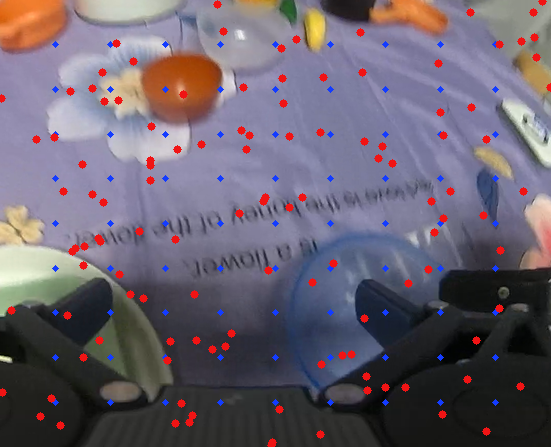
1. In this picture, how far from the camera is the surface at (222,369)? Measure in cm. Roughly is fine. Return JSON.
{"value_cm": 21}
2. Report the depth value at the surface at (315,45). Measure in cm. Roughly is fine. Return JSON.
{"value_cm": 38}
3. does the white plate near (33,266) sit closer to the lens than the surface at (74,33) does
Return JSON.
{"value": true}
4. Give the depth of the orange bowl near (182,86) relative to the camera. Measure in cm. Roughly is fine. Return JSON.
{"value_cm": 30}
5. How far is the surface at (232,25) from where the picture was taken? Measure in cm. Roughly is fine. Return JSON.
{"value_cm": 38}
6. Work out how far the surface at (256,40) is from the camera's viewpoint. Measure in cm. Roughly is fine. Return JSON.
{"value_cm": 37}
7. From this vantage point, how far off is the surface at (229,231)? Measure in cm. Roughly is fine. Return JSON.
{"value_cm": 26}
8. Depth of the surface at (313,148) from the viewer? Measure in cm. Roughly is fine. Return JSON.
{"value_cm": 31}
